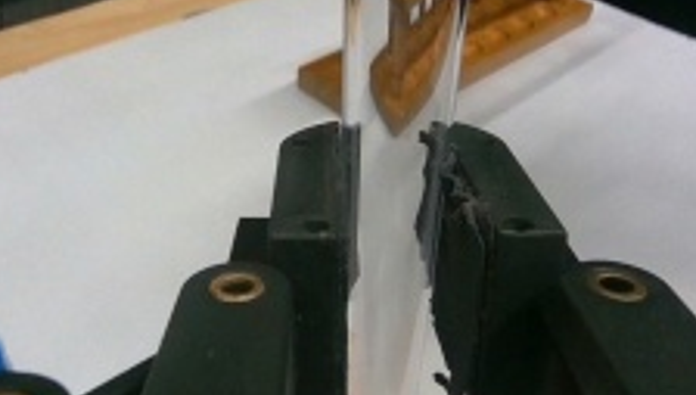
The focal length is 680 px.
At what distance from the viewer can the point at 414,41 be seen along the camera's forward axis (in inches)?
2.65

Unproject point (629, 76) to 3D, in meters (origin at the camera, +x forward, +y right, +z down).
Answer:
(0.464, 0.192, -0.083)

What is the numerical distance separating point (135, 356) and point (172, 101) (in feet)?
0.596

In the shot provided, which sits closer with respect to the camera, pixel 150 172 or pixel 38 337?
pixel 38 337

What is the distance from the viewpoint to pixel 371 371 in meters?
0.095

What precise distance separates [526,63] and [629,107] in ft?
0.240

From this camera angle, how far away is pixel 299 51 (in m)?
0.458

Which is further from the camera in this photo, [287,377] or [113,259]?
[113,259]

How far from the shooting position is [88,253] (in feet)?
1.006

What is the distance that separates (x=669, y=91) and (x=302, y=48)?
248 mm

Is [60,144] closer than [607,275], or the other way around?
[607,275]

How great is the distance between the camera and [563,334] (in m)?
0.072

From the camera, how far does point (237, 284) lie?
73mm

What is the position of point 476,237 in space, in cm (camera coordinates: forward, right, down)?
(7.8, 1.5, 0.5)

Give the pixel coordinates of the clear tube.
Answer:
(396, 206)

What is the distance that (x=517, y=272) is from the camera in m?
0.076

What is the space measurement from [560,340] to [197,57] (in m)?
0.403

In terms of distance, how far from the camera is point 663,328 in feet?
0.219
